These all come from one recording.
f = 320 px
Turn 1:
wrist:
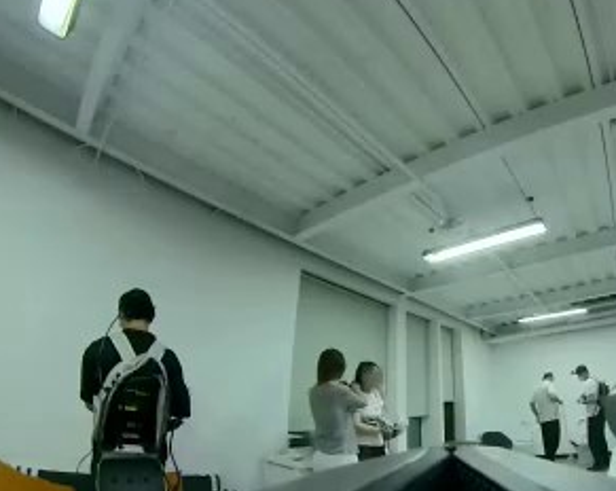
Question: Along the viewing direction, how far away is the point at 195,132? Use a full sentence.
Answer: As far as I can tell, the point at 195,132 is 2.41 metres from the camera.

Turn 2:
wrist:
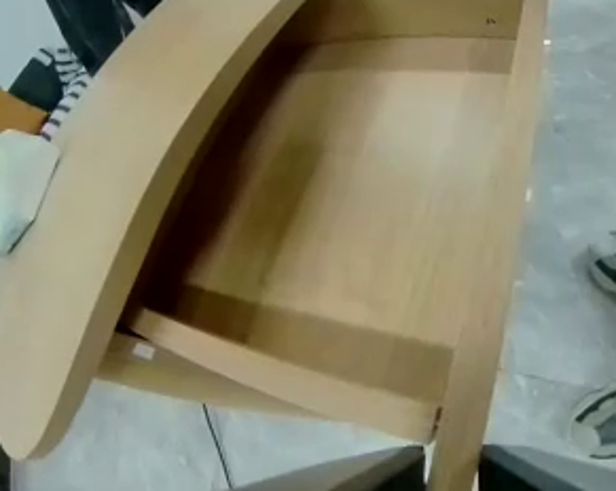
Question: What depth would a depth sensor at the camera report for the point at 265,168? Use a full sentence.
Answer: As far as I can tell, the point at 265,168 is 0.28 metres from the camera.

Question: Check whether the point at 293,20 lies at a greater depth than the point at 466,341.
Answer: yep

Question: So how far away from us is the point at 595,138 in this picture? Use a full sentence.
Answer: The depth of the point at 595,138 is 0.46 metres.

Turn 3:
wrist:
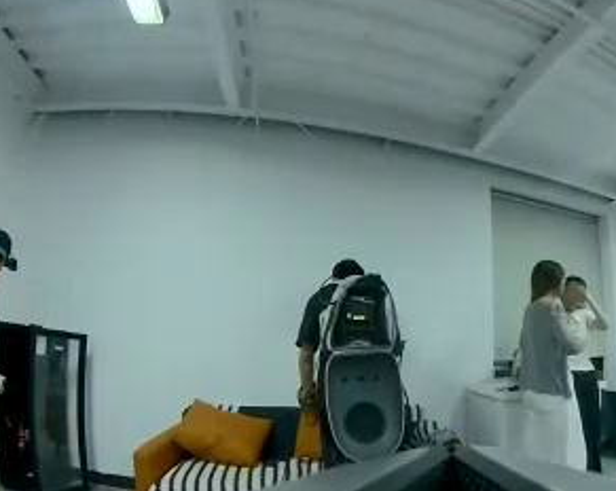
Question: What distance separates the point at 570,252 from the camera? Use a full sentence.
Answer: Along the camera's viewing axis, the point at 570,252 is 2.43 metres out.

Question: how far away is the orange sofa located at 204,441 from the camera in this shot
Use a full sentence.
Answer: The depth of the orange sofa located at 204,441 is 1.69 metres.

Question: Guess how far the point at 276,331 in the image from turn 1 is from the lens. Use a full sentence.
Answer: The camera is separated from the point at 276,331 in the image from turn 1 by 2.99 metres.

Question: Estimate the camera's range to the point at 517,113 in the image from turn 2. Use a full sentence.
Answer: As far as I can tell, the point at 517,113 in the image from turn 2 is 0.11 metres from the camera.

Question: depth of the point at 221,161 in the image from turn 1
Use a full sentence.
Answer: The point at 221,161 in the image from turn 1 has a depth from the camera of 2.66 metres.

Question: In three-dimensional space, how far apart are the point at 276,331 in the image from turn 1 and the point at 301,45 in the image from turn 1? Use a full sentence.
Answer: Taking depth into account, the point at 276,331 in the image from turn 1 and the point at 301,45 in the image from turn 1 are 2.27 metres apart.

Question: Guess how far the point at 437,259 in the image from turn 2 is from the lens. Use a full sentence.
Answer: The depth at the point at 437,259 in the image from turn 2 is 0.17 metres.

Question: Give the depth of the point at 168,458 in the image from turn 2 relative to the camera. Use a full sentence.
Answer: Along the camera's viewing axis, the point at 168,458 in the image from turn 2 is 0.72 metres out.

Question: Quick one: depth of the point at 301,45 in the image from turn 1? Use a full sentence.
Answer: Seen from the camera, the point at 301,45 in the image from turn 1 lies at a depth of 1.68 metres.

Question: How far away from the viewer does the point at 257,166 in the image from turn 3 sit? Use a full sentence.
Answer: The photo places the point at 257,166 in the image from turn 3 at a depth of 2.56 metres.

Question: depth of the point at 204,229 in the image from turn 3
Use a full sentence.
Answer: From where the picture was taken, the point at 204,229 in the image from turn 3 is about 2.43 metres away.

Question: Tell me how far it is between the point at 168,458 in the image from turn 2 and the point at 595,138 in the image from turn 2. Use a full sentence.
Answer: The real-world distance between the point at 168,458 in the image from turn 2 and the point at 595,138 in the image from turn 2 is approximately 1.21 metres.

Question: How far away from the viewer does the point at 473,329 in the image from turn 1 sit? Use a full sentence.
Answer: The distance from the camera to the point at 473,329 in the image from turn 1 comes out to 4.43 metres.

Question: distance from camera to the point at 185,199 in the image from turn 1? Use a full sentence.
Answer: The depth at the point at 185,199 in the image from turn 1 is 2.82 metres.

